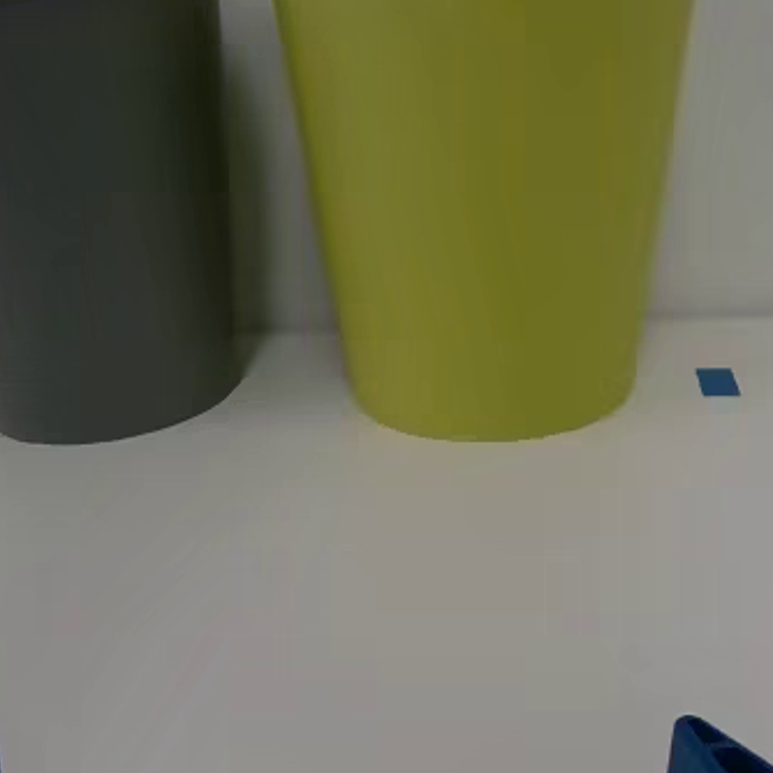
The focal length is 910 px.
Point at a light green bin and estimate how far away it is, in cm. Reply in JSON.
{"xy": [491, 165], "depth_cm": 38.1}
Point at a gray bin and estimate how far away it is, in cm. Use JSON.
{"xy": [75, 188], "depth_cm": 42.1}
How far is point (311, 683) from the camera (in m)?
0.311
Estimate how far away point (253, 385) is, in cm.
55.4
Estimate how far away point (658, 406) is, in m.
0.474
